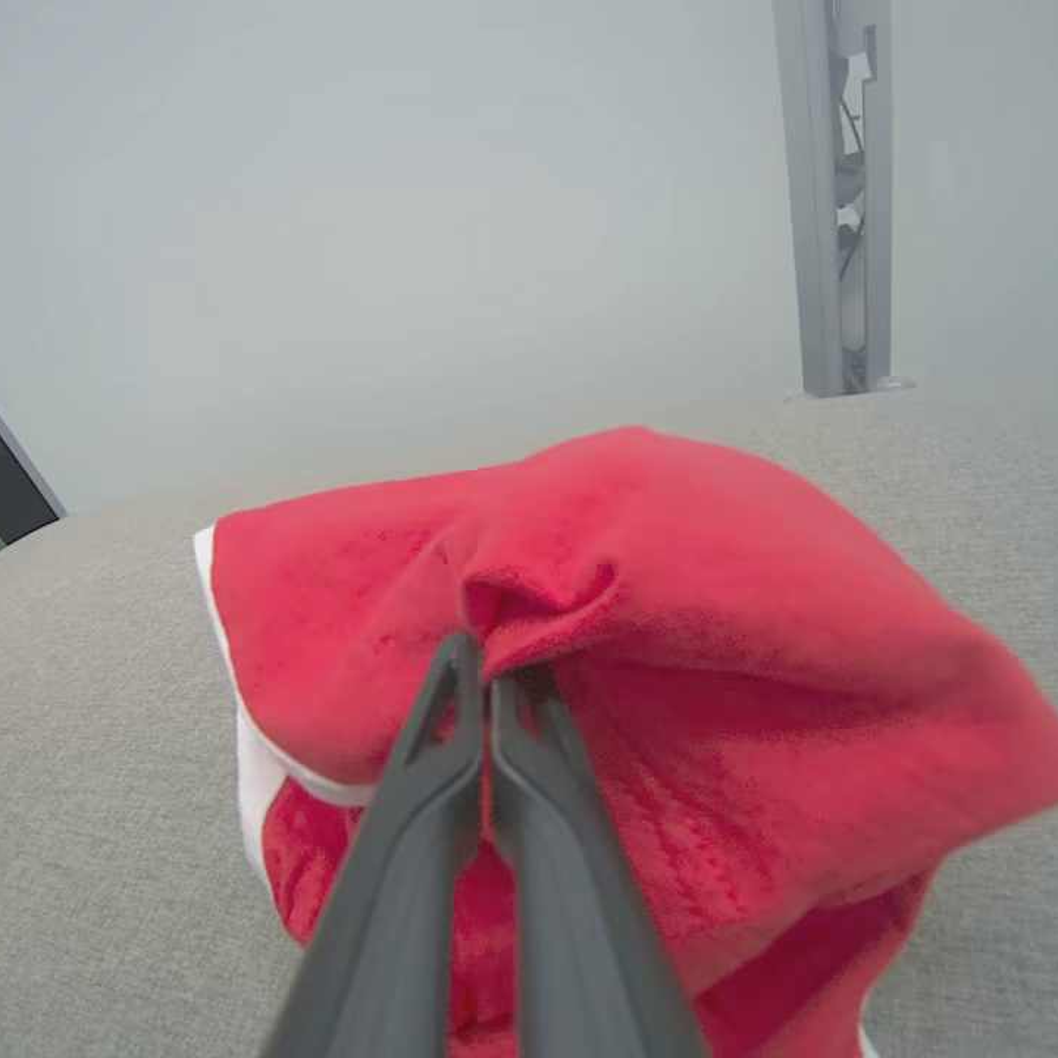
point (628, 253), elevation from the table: 0.027 m
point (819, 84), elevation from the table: 0.109 m
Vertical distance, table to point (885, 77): 0.102 m
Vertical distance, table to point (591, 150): 0.111 m
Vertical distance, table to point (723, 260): 0.000 m
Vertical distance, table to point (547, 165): 0.110 m
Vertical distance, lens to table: 0.158 m
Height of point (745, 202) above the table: 0.043 m
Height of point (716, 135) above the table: 0.095 m
